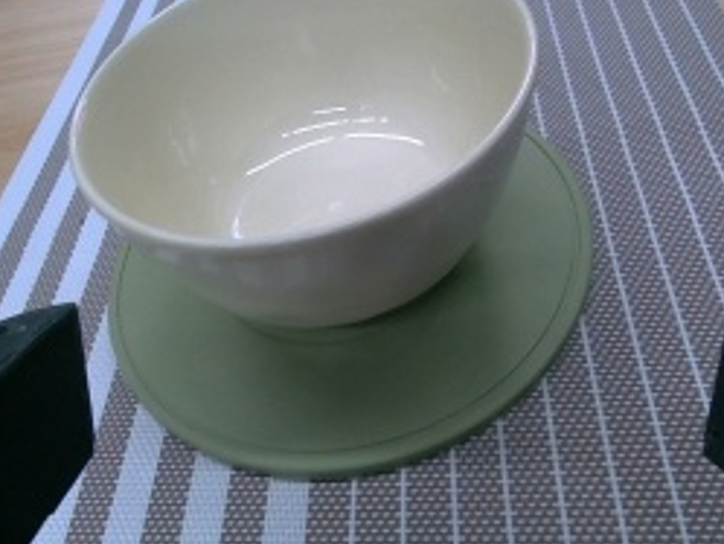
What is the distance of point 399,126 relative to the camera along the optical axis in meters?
0.217

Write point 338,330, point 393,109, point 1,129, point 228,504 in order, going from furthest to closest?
point 1,129, point 393,109, point 338,330, point 228,504

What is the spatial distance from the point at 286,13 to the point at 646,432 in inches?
6.47

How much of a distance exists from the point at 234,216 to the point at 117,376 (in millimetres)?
64

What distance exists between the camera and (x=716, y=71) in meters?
0.235

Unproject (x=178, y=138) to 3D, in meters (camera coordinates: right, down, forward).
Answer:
(-0.058, -0.043, 0.201)

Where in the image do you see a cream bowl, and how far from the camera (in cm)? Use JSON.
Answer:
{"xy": [312, 141], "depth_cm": 22.2}

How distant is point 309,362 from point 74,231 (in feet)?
0.411

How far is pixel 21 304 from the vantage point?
228mm

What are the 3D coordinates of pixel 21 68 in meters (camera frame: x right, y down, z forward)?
(-0.185, -0.111, 0.340)

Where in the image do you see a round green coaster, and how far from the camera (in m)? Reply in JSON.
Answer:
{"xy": [370, 373], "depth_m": 0.178}

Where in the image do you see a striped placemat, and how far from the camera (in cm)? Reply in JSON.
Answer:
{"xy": [635, 519], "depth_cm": 14.7}

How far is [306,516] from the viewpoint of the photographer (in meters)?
0.162

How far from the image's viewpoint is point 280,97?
21.8 cm

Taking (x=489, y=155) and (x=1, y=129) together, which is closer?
(x=489, y=155)

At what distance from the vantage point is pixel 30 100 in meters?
0.316

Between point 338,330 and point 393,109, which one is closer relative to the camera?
point 338,330

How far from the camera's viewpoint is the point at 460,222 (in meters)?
0.146

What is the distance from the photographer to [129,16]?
35.1cm

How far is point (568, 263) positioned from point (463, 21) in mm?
76
